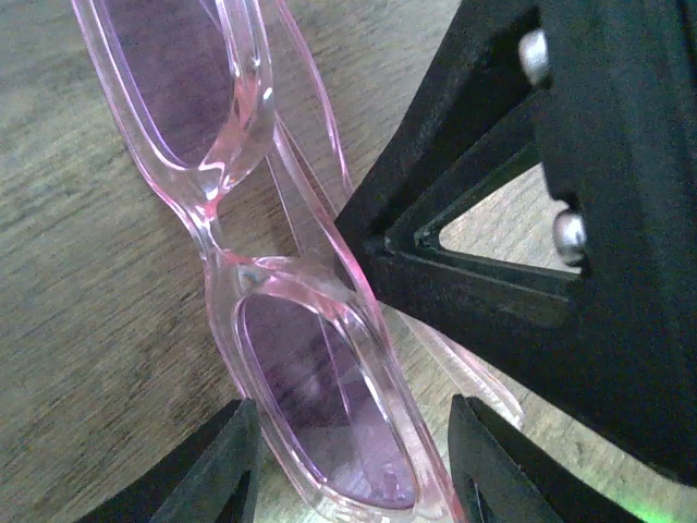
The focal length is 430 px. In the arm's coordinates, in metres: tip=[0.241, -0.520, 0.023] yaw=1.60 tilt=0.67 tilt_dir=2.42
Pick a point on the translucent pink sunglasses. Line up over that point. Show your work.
Translucent pink sunglasses: pixel (316, 382)
Going straight down, the gripper lands at: (328, 404)
Offset right in the image ≈ -0.004 m
Offset up in the image ≈ 0.006 m
Image right, in the arm's axes = (cos(yaw), sin(yaw)) = (cos(1.60), sin(1.60)) = (-0.029, 1.000)
Image up, in the arm's axes = (-sin(yaw), cos(yaw)) = (-1.000, -0.029)
Move = offset right × image right + offset up × image up = -0.004 × (-0.029, 1.000) + 0.006 × (-1.000, -0.029) = (-0.006, -0.004) m
Goal = tip + move = (0.241, -0.520) + (-0.006, -0.004) = (0.235, -0.524) m
Length of the move = √((-0.006)² + (-0.004)²) = 0.007 m
Lined up to begin with (within 0.02 m)? 0.007 < 0.02, so yes
